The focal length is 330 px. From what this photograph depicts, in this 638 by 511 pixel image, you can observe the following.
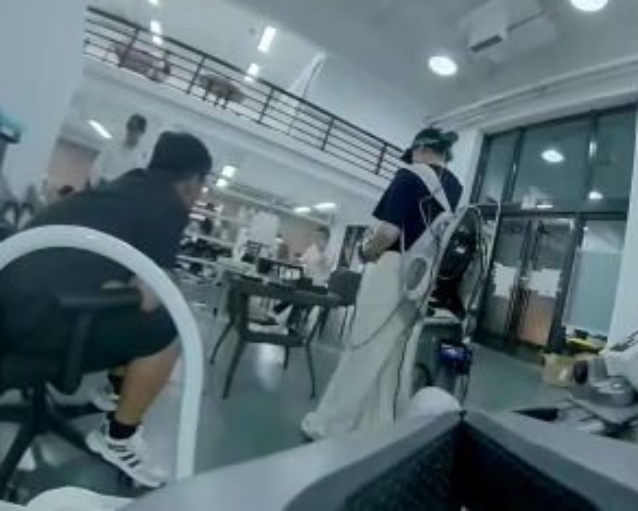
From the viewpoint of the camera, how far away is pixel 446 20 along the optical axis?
4561 millimetres

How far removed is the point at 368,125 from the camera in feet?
21.048

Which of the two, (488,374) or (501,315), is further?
(501,315)

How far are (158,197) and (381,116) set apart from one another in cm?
631.3

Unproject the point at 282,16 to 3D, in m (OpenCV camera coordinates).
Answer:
(-0.953, -4.290, 5.583)

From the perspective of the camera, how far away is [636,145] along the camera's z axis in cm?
284.2

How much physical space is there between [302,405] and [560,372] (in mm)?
3016

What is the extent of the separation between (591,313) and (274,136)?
18.564 ft

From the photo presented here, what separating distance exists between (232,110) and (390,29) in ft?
10.123

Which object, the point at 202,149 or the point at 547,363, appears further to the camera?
the point at 547,363

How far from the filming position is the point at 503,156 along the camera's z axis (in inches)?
216.59

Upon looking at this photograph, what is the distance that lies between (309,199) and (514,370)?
4.354 m

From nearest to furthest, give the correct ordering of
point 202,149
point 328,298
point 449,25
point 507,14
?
point 202,149
point 328,298
point 507,14
point 449,25

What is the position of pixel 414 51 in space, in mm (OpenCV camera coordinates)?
(1534, -3916, 5557)

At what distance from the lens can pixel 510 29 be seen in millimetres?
3854

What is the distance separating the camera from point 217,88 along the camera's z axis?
5.708 meters

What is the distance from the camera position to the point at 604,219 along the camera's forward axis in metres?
3.464

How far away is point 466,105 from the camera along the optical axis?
5804mm

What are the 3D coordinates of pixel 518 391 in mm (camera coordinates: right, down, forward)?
(1856, 1399, 2692)

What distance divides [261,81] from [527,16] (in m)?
4.491

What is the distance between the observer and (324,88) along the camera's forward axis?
6084 millimetres

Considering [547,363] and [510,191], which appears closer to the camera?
[547,363]

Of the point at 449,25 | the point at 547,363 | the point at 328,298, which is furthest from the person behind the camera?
the point at 449,25
